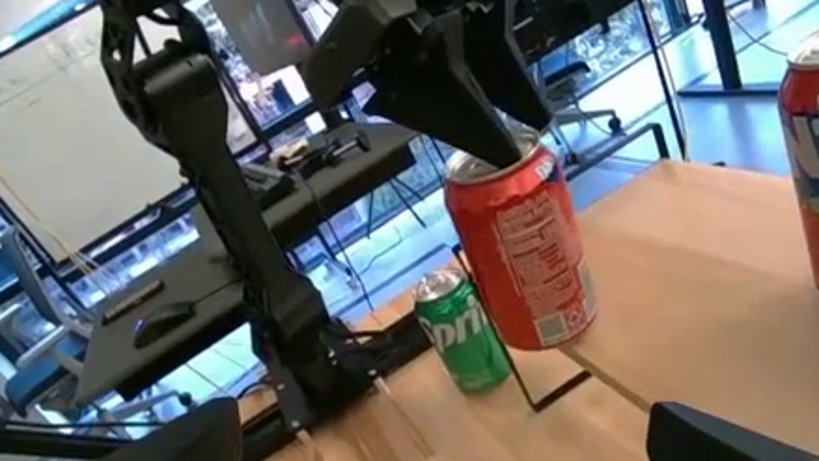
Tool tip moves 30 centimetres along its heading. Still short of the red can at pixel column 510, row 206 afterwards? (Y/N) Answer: N
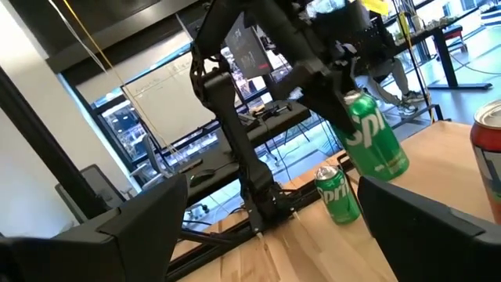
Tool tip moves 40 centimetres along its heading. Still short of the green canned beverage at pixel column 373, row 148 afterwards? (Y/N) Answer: N
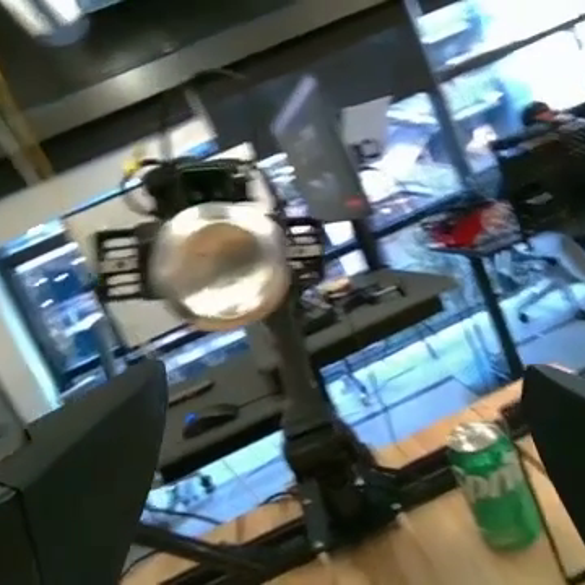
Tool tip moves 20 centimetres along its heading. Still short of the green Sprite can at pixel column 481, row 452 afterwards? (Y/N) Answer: Y
